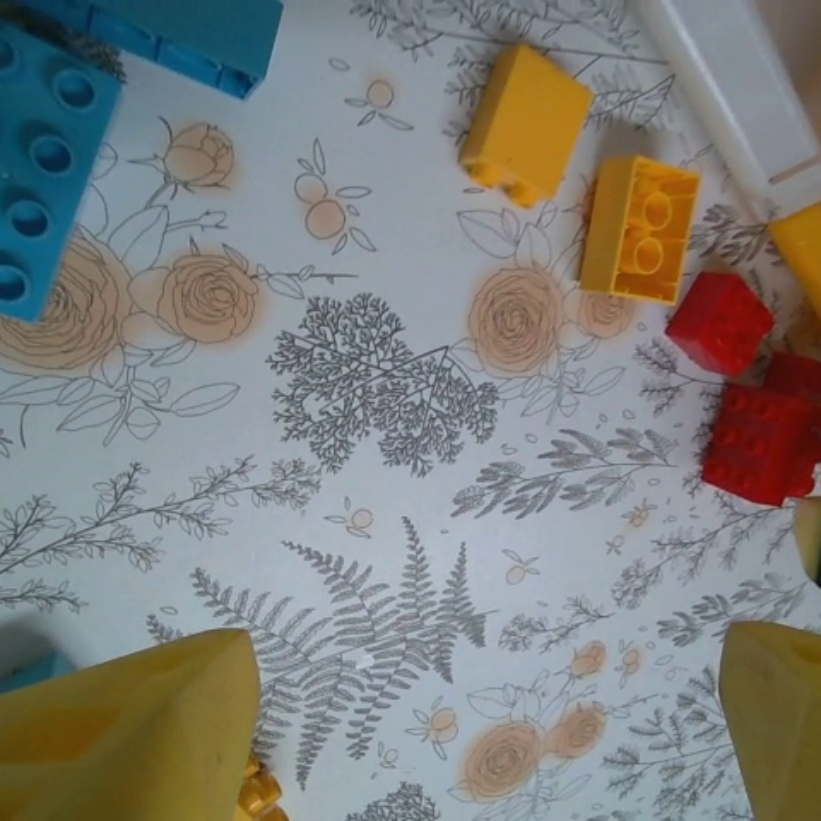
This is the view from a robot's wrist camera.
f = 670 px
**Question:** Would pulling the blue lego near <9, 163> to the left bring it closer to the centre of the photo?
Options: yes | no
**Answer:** no

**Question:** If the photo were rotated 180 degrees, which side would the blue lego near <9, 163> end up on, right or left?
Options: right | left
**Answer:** right

